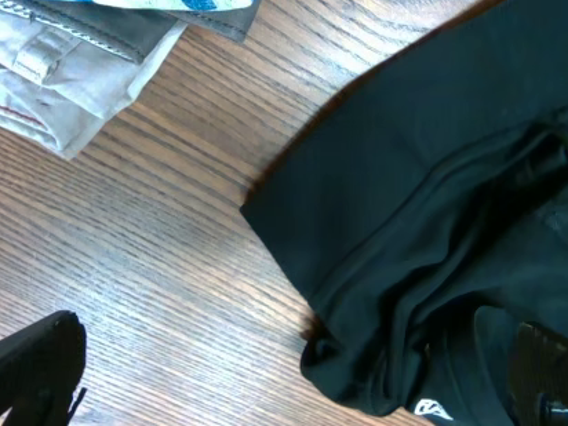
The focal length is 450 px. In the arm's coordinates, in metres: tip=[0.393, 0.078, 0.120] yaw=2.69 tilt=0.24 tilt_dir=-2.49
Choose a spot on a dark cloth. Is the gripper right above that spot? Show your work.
Dark cloth: at (485, 203)
Going straight down, the gripper lands at: (270, 191)
Offset right in the image ≈ 0.102 m
Offset up in the image ≈ -0.006 m
Image right, in the arm's axes = (cos(yaw), sin(yaw)) = (cos(2.69), sin(2.69)) = (-0.900, 0.436)
Image up, in the arm's axes = (-sin(yaw), cos(yaw)) = (-0.436, -0.900)
Move = offset right · image right + offset up · image up = 0.102 · (-0.900, 0.436) + (-0.006) · (-0.436, -0.900) = (-0.089, 0.050) m
New position = tip + move = (0.393, 0.078) + (-0.089, 0.050) = (0.304, 0.128) m
Distance to move = √((-0.089)² + 0.050²) = 0.102 m
Lined up (within 0.02 m)? 0.102 ≥ 0.02, so no
